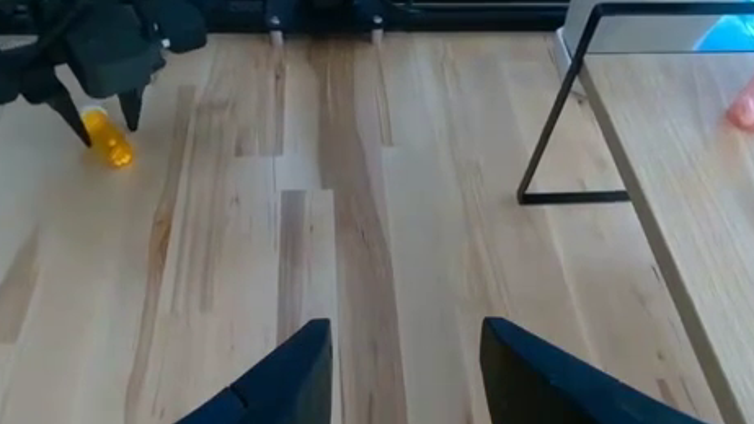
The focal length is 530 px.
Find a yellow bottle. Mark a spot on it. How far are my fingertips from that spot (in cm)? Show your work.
Where the fingertips would meet: pixel (415, 338), depth ≈ 10.9 cm
Yellow bottle: pixel (113, 147), depth ≈ 45.3 cm
Forward = object depth − fingertip depth = 45.3 − 10.9 = 34.4 cm
Right of the fingertips ≈ -22.6 cm
Down from the fingertips ≈ -10.5 cm
Straight-line distance = √(forward² + right² + down²) = √(34.4² + (-22.6)² + (-10.5)²) = 42.5 cm
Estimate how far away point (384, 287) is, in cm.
40.3
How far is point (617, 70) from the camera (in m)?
0.327
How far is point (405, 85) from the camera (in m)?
0.528
